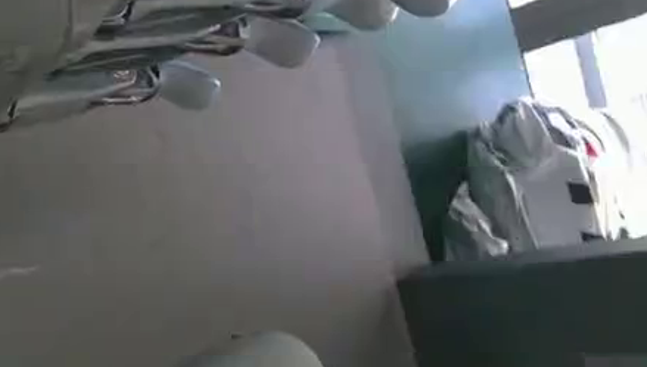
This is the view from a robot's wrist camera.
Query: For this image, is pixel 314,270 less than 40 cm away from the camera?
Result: Yes.
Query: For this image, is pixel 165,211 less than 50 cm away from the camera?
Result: Yes.
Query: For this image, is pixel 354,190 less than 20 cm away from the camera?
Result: No.
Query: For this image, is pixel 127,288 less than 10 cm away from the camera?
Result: No.
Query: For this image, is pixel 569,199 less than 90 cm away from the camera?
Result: Yes.
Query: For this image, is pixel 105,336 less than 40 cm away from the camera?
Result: Yes.
